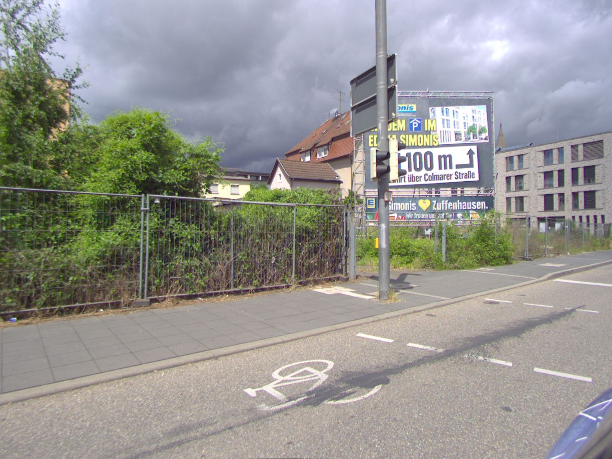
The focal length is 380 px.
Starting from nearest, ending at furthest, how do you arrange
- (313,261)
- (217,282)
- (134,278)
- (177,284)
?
(134,278), (177,284), (217,282), (313,261)

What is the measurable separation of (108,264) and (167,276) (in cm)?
118

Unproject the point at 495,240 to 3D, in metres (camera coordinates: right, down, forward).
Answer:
(7.38, 0.41, 15.26)

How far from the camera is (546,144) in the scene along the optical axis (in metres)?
60.1

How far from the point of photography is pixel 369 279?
10253 mm

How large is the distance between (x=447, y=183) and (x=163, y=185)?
13786 mm

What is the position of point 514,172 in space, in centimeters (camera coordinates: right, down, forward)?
(3423, -905, 6444)

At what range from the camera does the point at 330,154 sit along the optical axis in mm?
39424

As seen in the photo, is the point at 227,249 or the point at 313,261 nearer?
the point at 227,249

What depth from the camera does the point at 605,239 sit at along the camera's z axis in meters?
29.7

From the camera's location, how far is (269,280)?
853 centimetres

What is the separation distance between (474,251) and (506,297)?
235 inches

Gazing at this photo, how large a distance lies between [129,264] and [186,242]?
1155 mm

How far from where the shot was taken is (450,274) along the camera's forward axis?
11.9 metres

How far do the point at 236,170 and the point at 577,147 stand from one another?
52.4 metres

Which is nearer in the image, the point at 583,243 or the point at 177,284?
the point at 177,284

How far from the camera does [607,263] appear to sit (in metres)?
16.5

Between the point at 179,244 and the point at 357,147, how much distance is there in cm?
1190

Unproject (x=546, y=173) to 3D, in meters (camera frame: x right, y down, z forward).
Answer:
(36.88, -8.30, 60.26)

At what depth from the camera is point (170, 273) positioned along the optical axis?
24.4 feet

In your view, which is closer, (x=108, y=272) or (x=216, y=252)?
(x=108, y=272)

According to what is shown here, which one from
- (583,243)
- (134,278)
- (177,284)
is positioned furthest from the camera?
(583,243)

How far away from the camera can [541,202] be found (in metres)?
60.9
